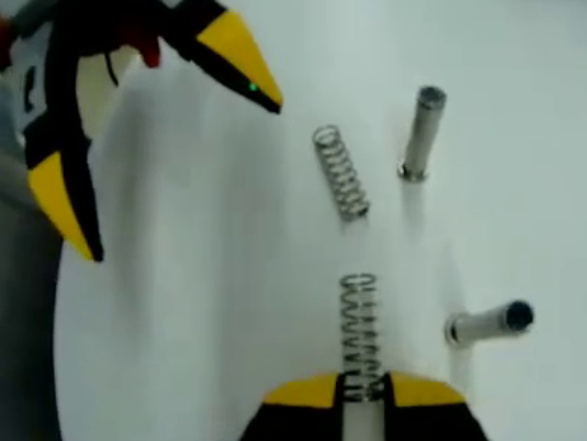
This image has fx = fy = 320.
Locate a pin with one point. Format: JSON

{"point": [489, 323]}

